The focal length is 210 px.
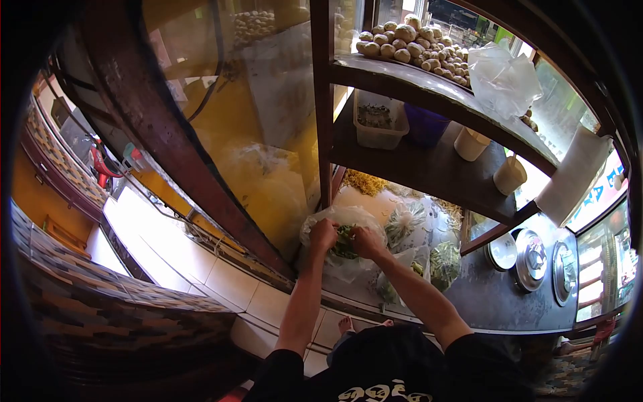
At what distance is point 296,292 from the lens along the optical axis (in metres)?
0.398

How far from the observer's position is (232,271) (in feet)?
4.477

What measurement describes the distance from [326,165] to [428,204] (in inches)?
18.02

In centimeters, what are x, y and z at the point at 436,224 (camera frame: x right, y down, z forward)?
(39.3, 7.7, 68.0)

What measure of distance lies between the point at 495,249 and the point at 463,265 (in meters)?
0.151

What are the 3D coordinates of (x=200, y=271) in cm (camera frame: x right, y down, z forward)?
(-101.5, 53.8, 135.0)

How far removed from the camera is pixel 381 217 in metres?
0.691

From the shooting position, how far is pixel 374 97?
0.505 m

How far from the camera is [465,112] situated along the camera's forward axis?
0.748 ft

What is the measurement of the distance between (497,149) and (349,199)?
55.2cm

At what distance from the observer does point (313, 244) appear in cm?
50.9

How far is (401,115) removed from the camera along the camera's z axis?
428mm

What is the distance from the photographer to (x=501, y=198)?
387 millimetres

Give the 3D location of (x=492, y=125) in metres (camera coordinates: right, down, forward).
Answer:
(0.245, -0.116, 0.221)

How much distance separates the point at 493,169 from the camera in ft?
1.425

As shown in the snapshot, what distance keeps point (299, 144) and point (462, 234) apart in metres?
0.645
